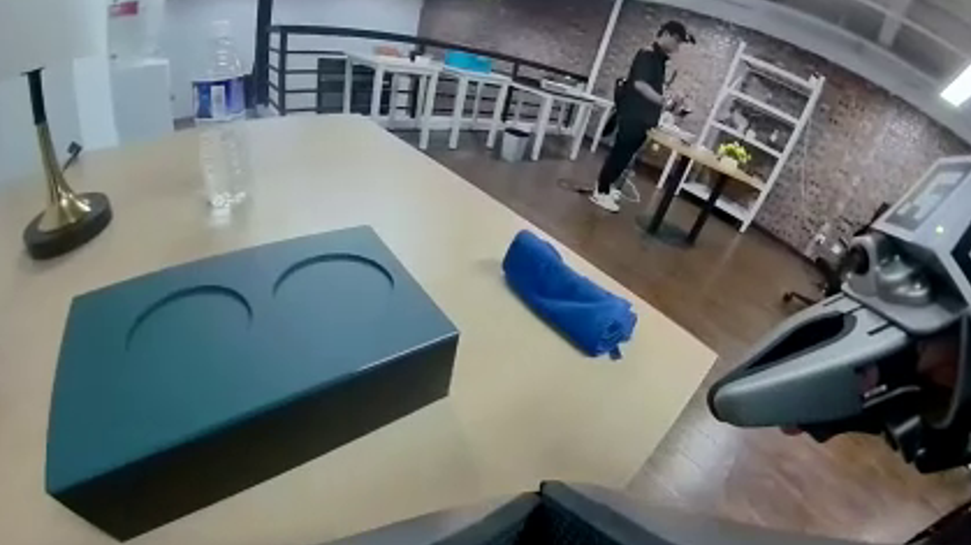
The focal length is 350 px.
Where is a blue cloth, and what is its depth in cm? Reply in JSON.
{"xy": [596, 318], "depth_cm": 33.0}
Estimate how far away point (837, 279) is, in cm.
218.1
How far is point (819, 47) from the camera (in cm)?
278.7
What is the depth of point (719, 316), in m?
2.111
